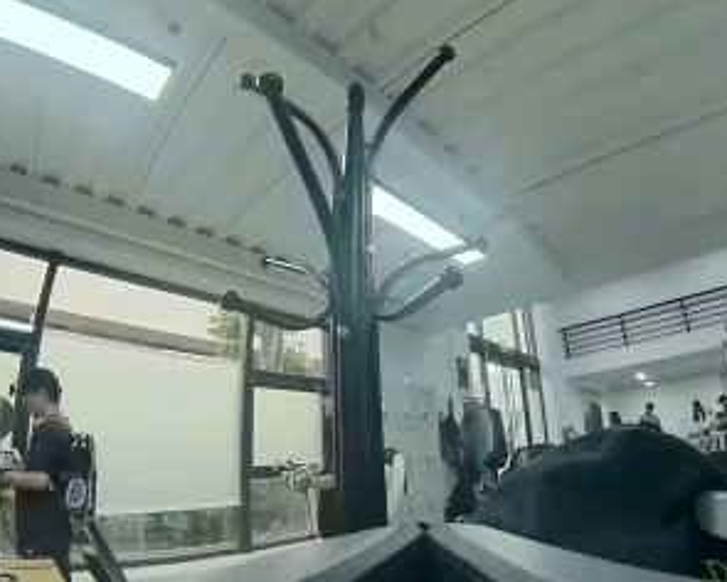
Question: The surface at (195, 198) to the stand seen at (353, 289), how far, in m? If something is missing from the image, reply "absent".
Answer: about 2.58 metres

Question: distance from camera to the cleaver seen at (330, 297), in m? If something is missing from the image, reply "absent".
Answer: absent

